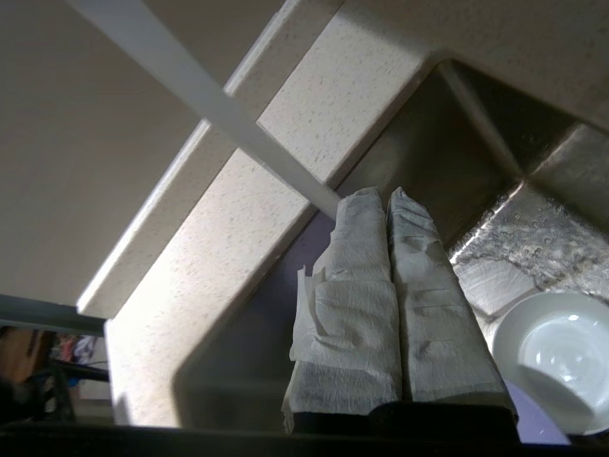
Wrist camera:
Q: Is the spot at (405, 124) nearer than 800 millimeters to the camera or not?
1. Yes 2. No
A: 1
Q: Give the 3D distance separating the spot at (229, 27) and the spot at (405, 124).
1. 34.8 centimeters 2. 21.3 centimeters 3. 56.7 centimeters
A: 2
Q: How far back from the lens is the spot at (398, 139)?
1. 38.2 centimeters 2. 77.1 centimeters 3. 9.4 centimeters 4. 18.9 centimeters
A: 1
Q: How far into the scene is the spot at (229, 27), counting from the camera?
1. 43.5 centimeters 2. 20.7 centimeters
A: 1
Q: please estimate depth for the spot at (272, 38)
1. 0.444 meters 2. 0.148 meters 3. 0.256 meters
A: 1
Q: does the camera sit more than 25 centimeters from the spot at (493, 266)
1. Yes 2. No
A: 1
